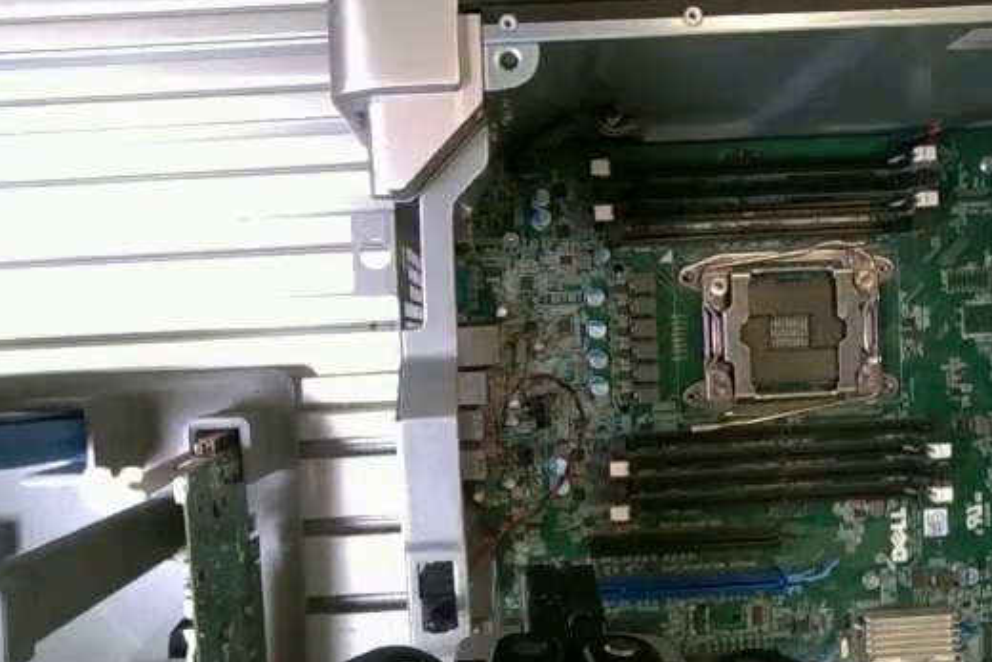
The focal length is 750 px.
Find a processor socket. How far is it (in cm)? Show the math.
Location: (790, 315)
Edges: (783, 253), (793, 400)
Size in pixels = sqrt((793 - 783)^2 + (400 - 253)^2) = 147 px
Physical size: about 6.9 cm
Distance from the camera = focal length * physical size / size in pixels = 750 * 6.9 / 147 = 35.2 cm
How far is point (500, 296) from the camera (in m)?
0.353
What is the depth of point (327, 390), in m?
0.374
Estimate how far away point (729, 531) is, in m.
0.355
